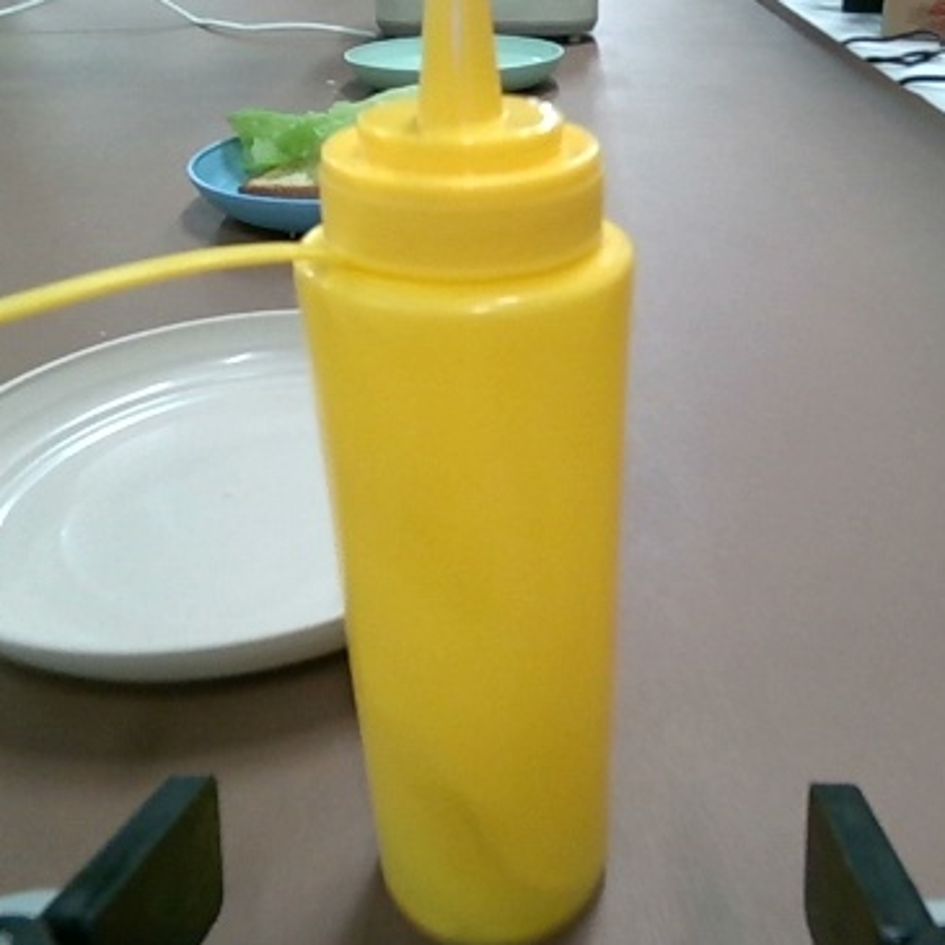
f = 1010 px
1. my fingertips and the cream plate at (117, 503), less than 100 mm apart? (yes/no)
No.
2. To line the hand up with the upright yellow squeeze bottle at (475, 565), how far left or right, and how far up or down, in mm? A rough figure will do. Number only. Positive means left and down.
+6, -44
3. What's the range from the camera to the upright yellow squeeze bottle at (475, 565), in mm? A rough figure will do. Number only.
143
